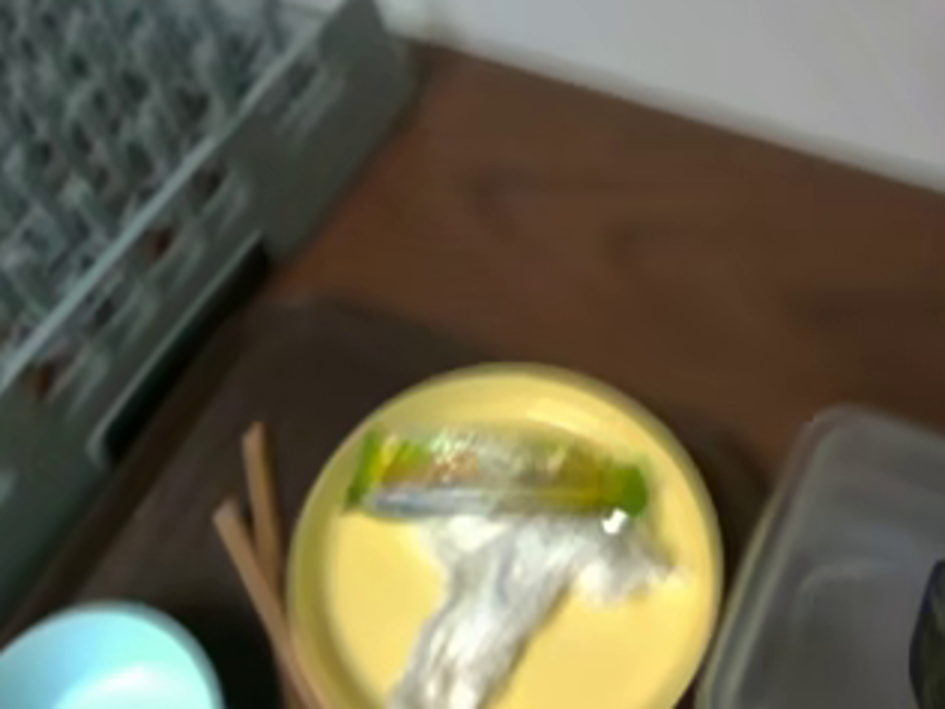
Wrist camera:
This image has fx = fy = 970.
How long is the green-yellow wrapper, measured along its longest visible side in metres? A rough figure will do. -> around 0.13 m
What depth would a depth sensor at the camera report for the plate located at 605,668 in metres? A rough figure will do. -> around 0.40 m
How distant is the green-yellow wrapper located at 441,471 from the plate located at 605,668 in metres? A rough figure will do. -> around 0.11 m
